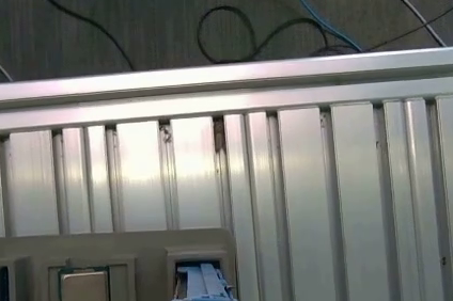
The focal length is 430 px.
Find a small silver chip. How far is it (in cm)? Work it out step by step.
Position in the image: (82, 289)
Endpoints: (60, 296), (108, 293)
Size in the image = sqrt((108 - 60)^2 + (296 - 293)^2) = 48 px
Physical size ≈ 3.3 cm
Depth = focal length * physical size / size in the image = 430 * 3.3 / 48 = 29.6 cm
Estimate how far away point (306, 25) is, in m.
1.17
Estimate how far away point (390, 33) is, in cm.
117.2
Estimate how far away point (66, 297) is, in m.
0.29
